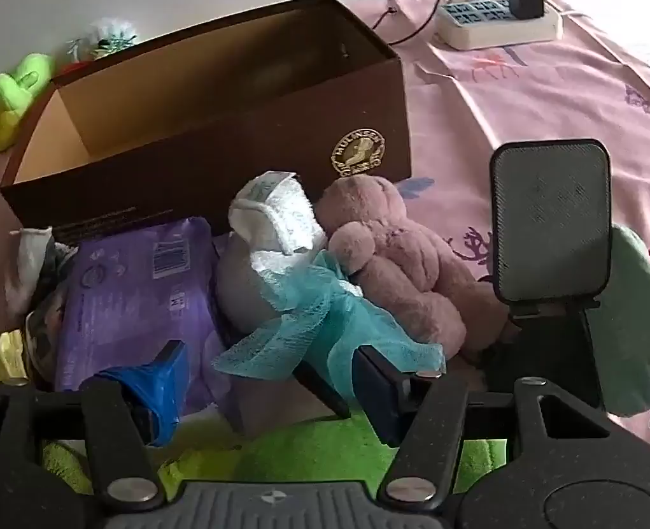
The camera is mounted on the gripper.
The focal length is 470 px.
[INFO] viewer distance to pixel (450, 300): 28.6 cm.
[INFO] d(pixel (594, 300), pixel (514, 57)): 39.5 cm.
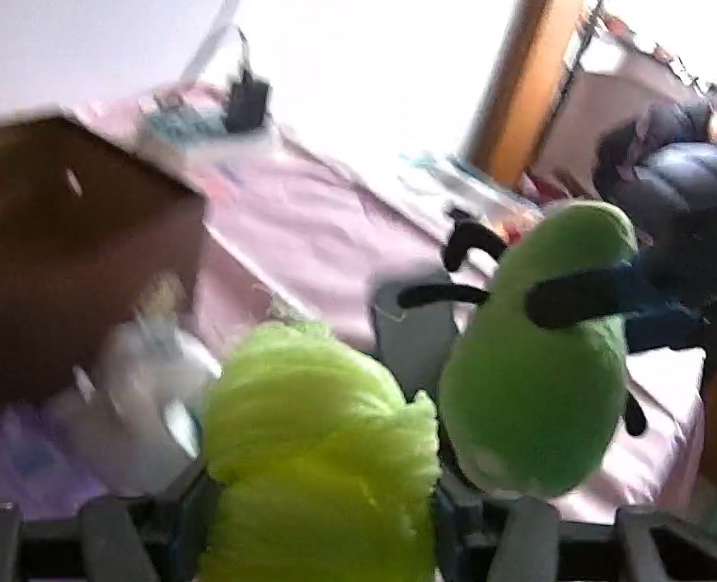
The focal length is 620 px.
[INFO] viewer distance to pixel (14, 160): 45.9 cm.
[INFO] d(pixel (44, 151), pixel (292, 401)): 46.9 cm.
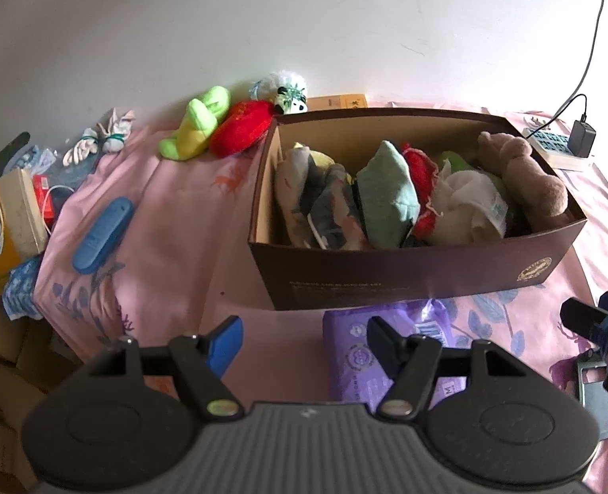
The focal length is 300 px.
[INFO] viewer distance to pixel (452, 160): 33.5 cm.
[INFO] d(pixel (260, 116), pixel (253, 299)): 35.0 cm.
